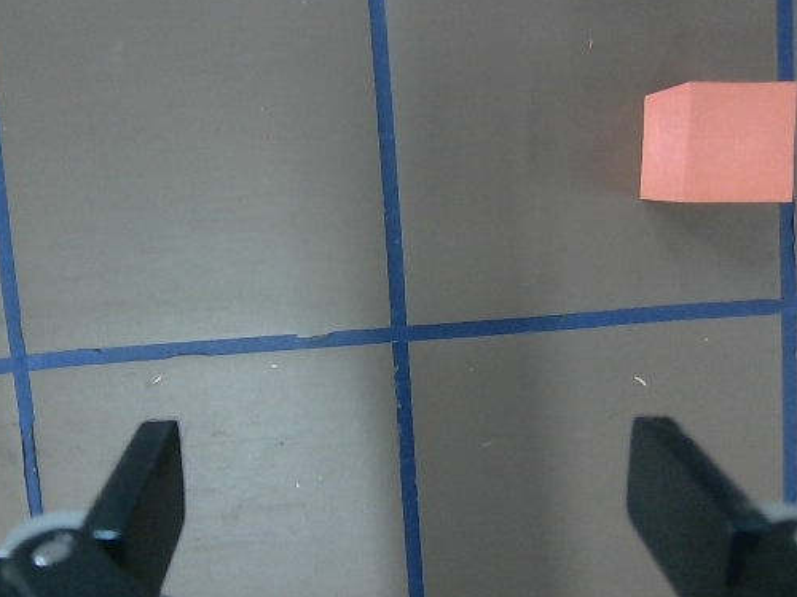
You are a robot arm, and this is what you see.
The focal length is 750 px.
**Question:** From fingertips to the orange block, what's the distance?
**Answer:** 31.5 centimetres

